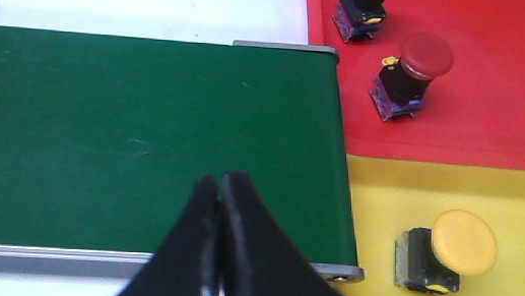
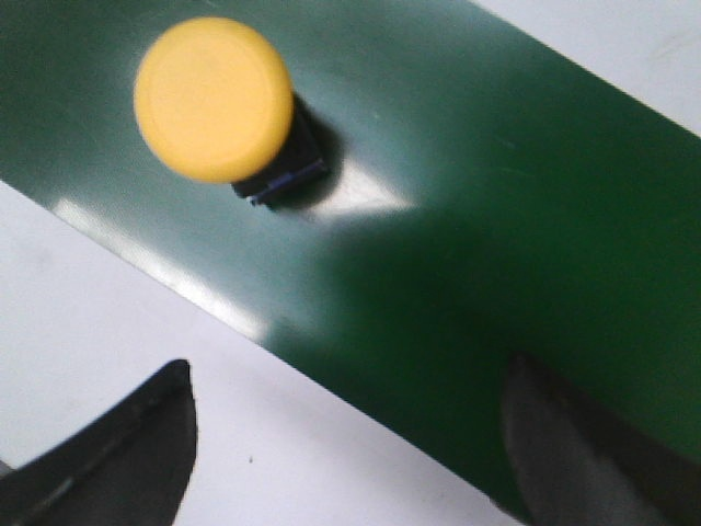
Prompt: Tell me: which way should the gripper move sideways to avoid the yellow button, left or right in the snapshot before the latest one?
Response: left

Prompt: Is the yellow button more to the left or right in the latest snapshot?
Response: left

